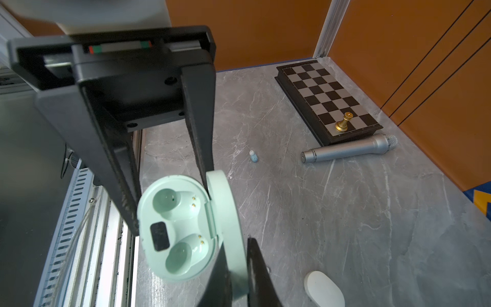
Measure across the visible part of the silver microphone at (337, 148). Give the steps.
True span ~ 23.2 cm
Endpoints: (301, 153), (397, 141)
Apparent span = sqrt((397 - 301)**2 + (153 - 141)**2) = 97 px
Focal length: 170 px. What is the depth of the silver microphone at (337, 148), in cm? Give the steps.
Distance = focal length * true span / apparent span = 170 * 23.2 / 97 = 40.7 cm
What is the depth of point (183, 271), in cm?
9.7
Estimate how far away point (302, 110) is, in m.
0.499
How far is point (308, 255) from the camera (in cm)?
31.6
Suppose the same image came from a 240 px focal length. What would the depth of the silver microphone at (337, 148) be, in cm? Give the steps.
Distance = focal length * true span / apparent span = 240 * 23.2 / 97 = 57.4 cm
